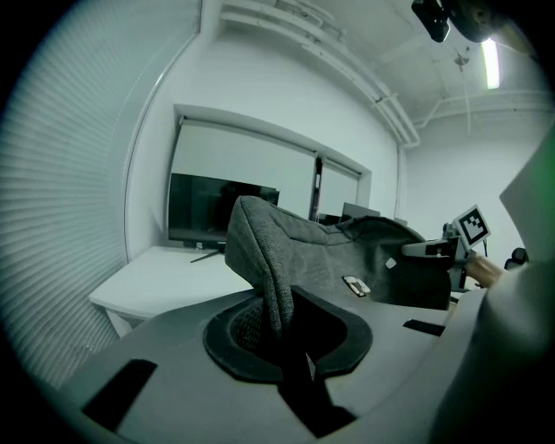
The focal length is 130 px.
In this photo, does the spot at (x=201, y=178) lie less than 50 inches from the point the shot was taken from?

yes

distance camera the spot at (x=185, y=154)

That's 32.2 inches.

How much distance separates the camera from the spot at (x=167, y=146)?

Somewhere near 28.0 inches.

Say whether the spot at (x=359, y=251) is located less than 4.4 inches from the camera that shot this.

no

Nearer to camera: the spot at (x=309, y=194), or the spot at (x=226, y=114)?

Going with the spot at (x=226, y=114).

If I'm looking through this camera, how far away is the spot at (x=339, y=122)?

I'd say 46.3 inches.

What's the as-the-crow-flies distance from the spot at (x=185, y=154) to the spot at (x=309, y=194)?

I'd say 45.3 inches.

